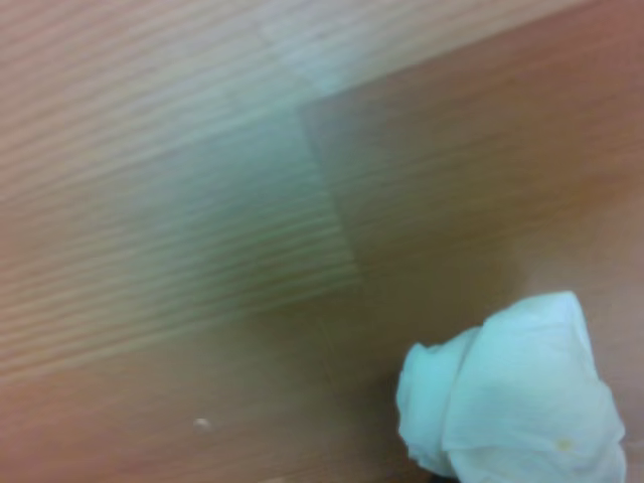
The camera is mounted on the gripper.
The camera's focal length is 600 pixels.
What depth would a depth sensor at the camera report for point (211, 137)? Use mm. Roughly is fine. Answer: 127 millimeters.
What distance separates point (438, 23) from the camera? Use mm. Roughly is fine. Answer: 116 millimeters.
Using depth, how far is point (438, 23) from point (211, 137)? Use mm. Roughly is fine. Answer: 51 millimeters.
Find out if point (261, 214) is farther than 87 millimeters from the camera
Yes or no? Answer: Yes.
